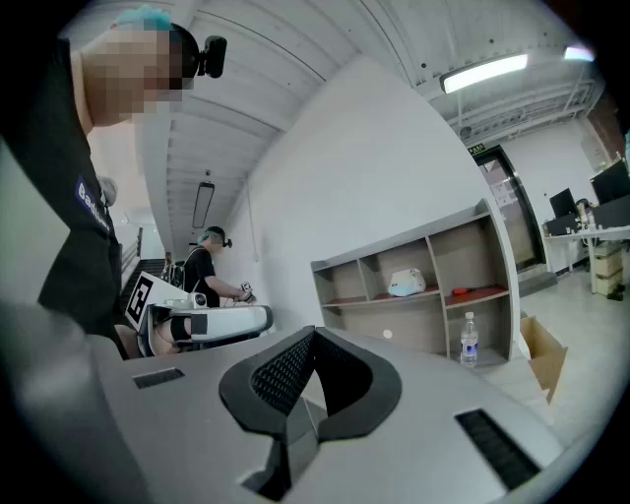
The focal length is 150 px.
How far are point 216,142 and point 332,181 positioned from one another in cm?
154.2

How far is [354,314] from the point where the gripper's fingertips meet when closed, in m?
0.83

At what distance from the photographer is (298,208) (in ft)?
3.82

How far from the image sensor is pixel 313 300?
1.06 m

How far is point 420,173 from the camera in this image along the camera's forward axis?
1.885 ft

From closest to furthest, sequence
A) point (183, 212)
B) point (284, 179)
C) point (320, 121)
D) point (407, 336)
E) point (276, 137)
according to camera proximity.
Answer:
1. point (407, 336)
2. point (320, 121)
3. point (284, 179)
4. point (276, 137)
5. point (183, 212)

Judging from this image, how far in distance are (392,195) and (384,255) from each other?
310mm

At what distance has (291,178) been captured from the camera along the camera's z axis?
123.1 centimetres

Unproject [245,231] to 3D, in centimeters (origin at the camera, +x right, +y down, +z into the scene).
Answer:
(-96.4, -26.9, 192.8)

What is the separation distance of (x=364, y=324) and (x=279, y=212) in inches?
45.74

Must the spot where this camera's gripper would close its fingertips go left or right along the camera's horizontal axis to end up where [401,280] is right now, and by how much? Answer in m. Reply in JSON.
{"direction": "right", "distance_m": 0.359}

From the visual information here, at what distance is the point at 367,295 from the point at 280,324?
1.08 metres

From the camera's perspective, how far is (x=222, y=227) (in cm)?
283.6

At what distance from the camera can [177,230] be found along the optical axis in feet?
8.01

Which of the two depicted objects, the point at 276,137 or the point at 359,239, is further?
the point at 276,137

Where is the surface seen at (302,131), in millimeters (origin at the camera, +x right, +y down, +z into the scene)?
(-118, -1095, 1138)

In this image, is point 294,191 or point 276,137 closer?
point 294,191

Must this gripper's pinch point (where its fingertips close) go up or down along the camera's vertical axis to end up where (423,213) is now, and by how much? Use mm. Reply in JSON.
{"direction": "up", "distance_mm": 228}

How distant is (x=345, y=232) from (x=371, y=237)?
0.561 ft

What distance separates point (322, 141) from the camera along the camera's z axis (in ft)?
3.22

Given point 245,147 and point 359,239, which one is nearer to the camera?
point 359,239

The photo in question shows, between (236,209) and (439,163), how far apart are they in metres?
2.54

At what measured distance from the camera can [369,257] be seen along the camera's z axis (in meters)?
0.76

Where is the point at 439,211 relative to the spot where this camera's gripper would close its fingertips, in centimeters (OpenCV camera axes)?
(55.4, -23.1, 42.7)

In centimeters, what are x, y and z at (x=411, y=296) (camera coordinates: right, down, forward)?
(37.9, 17.9, 51.3)

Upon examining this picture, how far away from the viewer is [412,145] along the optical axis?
1.904 feet

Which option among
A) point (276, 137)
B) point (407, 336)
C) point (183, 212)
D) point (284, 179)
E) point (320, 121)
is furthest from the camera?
point (183, 212)
